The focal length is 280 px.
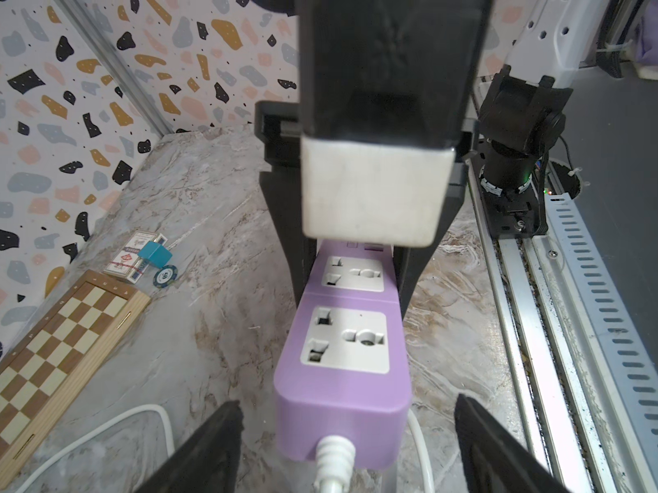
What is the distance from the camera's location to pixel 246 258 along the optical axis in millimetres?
455

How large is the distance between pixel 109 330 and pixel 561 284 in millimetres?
589

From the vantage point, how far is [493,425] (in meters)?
0.072

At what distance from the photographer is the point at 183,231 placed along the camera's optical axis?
528mm

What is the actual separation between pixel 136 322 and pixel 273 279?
8.35 inches

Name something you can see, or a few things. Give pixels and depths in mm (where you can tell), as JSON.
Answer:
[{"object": "teal block", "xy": [155, 253], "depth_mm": 471}, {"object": "dark chip", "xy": [167, 275], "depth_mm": 468}, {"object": "small dark ports", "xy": [365, 247]}, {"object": "card pack", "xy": [130, 256], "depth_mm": 489}, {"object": "power strip", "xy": [340, 401], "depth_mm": 72}]

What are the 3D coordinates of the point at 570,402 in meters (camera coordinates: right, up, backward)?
(0.241, -0.145, -0.252)

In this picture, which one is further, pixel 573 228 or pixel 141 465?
pixel 573 228

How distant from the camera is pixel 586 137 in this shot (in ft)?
1.427

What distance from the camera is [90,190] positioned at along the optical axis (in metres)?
0.605

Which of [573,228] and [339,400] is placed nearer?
[339,400]

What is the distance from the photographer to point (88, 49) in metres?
0.627

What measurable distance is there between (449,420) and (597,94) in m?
0.614

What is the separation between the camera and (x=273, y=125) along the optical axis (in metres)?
0.128

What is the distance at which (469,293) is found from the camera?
0.335 m

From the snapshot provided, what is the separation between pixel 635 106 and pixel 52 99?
104.6 centimetres

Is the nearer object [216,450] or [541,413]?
[216,450]

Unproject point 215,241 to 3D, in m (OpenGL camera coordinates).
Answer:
(-0.193, 0.006, -0.493)
